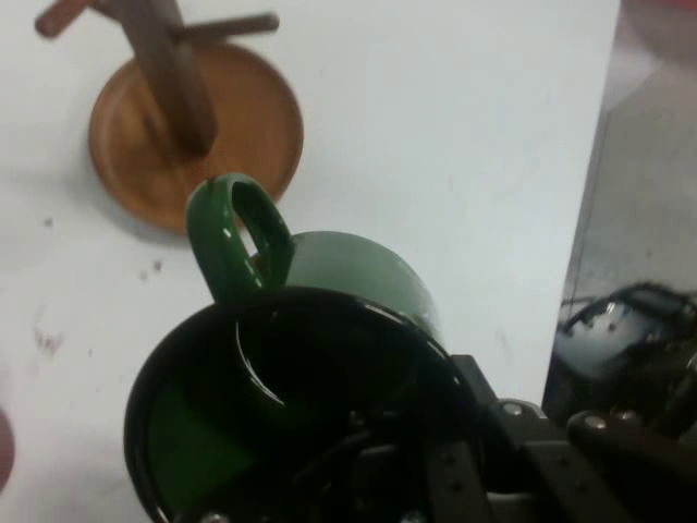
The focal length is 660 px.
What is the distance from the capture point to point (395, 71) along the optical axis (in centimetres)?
51.2

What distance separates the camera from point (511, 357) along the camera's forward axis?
457 mm

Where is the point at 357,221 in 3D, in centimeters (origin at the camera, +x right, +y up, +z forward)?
(0.6, 2.9, 47.8)

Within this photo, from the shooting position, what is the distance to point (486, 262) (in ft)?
1.558

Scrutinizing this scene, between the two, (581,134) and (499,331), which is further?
(581,134)

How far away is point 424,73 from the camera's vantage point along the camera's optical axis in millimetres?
513

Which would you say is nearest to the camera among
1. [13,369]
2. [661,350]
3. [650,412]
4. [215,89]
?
[13,369]

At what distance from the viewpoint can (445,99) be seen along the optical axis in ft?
1.666

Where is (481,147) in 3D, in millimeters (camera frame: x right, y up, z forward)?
(100, 86, 498)

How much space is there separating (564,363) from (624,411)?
0.111 m

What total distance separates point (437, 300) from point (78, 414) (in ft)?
0.824

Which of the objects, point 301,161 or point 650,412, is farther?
point 650,412

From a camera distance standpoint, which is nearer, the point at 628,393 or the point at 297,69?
the point at 297,69

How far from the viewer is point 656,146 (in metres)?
1.151

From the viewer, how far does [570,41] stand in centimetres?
52.7

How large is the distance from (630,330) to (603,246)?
232 millimetres

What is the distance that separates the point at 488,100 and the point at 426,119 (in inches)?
2.02

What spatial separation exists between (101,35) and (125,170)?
0.120m

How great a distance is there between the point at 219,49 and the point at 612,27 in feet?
1.018

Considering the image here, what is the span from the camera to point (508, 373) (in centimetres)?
45.4

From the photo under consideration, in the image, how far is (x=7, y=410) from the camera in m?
0.431

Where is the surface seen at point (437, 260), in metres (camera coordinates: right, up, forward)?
(0.063, 0.000, 0.473)

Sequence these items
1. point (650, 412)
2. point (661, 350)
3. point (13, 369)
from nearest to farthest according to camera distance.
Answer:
point (13, 369), point (650, 412), point (661, 350)
